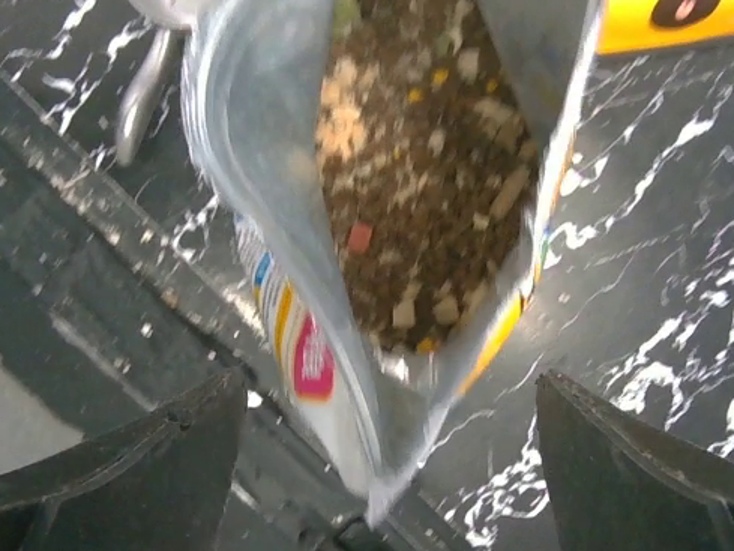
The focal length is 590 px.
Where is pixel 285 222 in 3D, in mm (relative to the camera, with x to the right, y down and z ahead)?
(-25, -16, 186)

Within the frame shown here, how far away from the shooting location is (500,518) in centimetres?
46.9

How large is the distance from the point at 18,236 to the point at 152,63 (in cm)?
16.5

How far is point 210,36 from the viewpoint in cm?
17.6

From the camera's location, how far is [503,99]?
327mm

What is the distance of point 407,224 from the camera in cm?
29.5

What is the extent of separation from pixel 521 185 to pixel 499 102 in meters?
0.047

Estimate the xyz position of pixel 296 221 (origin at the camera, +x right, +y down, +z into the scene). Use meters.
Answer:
(-0.023, -0.017, 0.194)

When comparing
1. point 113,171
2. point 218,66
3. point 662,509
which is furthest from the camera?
point 113,171

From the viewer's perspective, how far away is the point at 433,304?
30.5 cm

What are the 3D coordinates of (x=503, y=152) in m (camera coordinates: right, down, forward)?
(0.075, -0.067, 0.322)

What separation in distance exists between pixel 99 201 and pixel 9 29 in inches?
5.22

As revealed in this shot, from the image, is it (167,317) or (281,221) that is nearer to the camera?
(281,221)

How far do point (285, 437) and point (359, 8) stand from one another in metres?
0.316

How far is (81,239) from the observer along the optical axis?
1.473 ft

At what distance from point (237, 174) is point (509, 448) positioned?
1.200ft

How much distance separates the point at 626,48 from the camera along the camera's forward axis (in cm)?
45.0

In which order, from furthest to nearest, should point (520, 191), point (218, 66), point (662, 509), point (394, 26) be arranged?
point (520, 191)
point (394, 26)
point (218, 66)
point (662, 509)

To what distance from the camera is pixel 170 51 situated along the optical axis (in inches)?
16.26

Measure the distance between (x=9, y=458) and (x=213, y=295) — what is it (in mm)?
199

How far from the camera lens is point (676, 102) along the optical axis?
459 millimetres

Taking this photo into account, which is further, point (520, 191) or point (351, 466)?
point (520, 191)

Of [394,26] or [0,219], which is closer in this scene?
[394,26]
